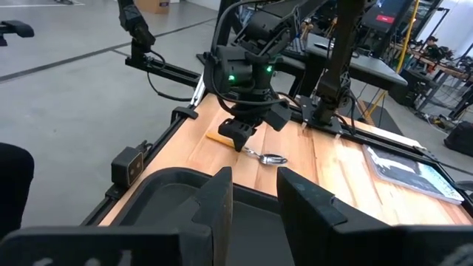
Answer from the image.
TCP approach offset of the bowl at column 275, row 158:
16 in.
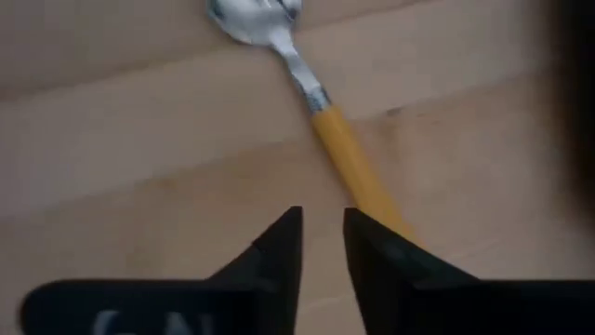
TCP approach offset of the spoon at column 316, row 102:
2 in.
